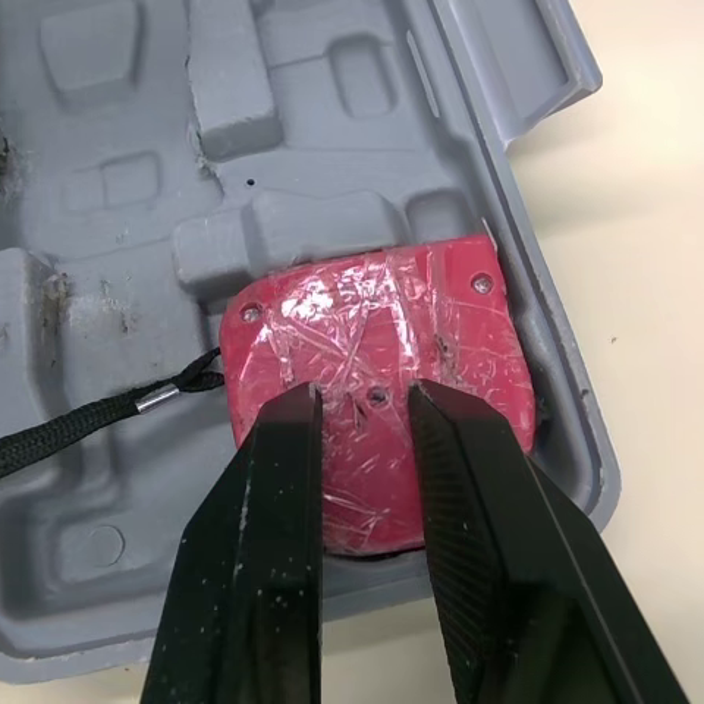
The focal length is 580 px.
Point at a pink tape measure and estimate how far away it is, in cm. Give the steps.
Pixel: (382, 352)
Edges: (354, 256), (408, 549)
Size in pixels = sqrt((408 - 354)^2 + (549 - 256)^2) = 298 px
Actual size: about 5.6 cm
Distance = focal length * actual size / size in pixels = 580 * 5.6 / 298 = 10.9 cm
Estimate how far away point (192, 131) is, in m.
0.140
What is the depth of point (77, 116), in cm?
14.1
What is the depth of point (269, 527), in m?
0.066
